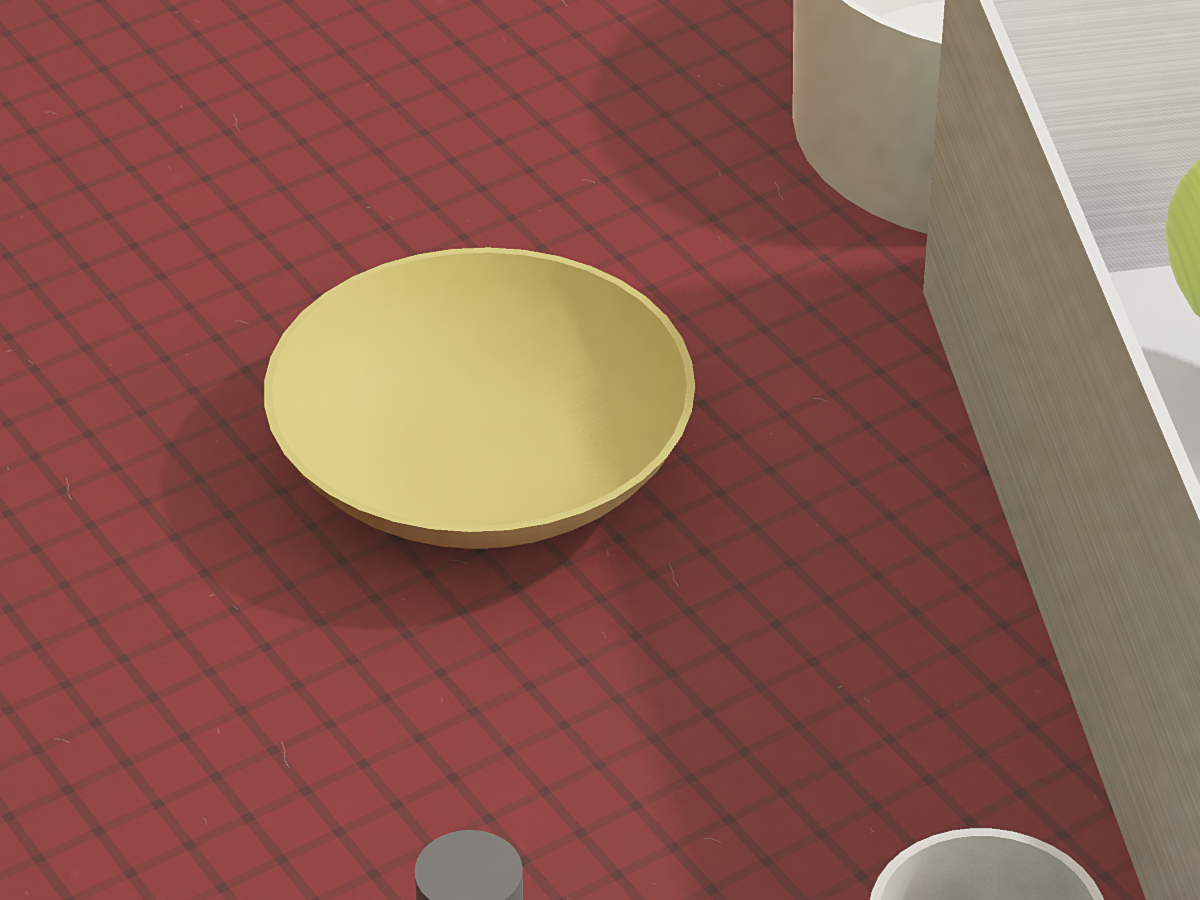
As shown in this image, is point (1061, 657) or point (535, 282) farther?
point (535, 282)

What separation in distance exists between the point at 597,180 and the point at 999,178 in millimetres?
244

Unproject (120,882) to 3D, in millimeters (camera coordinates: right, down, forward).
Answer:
(-158, 143, 1237)

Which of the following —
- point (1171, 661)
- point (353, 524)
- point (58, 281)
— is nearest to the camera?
point (1171, 661)

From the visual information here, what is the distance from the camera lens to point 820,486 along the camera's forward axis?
1379 millimetres

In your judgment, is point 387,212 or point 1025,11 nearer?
point 1025,11

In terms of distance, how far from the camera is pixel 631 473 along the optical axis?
136.0cm

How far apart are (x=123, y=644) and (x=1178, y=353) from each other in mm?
418

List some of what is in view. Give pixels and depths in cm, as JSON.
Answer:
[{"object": "bowl", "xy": [479, 395], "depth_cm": 141.1}]

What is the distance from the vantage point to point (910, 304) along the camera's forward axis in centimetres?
145.6

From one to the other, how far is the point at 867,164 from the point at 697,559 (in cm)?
21.5

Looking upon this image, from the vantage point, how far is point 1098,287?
120.1 centimetres

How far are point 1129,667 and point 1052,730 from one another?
76 millimetres

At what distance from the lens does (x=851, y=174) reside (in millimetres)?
1495

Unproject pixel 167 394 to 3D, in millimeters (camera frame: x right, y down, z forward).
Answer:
(-164, -21, 1418)

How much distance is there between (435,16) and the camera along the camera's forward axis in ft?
5.244

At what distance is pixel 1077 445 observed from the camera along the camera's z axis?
49.26 inches

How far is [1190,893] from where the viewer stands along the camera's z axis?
46.27 inches
